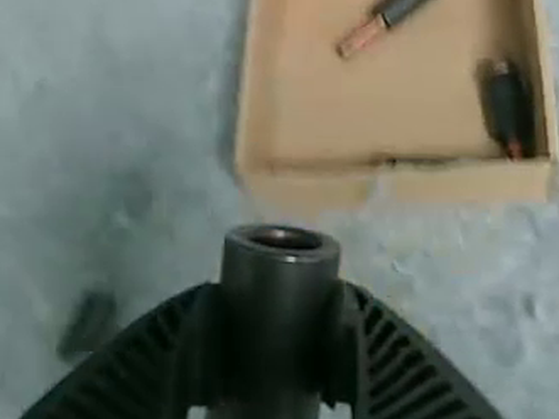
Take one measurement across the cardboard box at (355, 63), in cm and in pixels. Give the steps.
Physical size ~ 15.0 cm
Opposite edges: (241, 69), (548, 55)
Size in the image = sqrt((548 - 241)**2 + (69 - 55)**2) = 307 px
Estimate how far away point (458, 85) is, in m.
0.42
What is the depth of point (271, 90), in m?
0.42
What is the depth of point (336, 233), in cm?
39.4
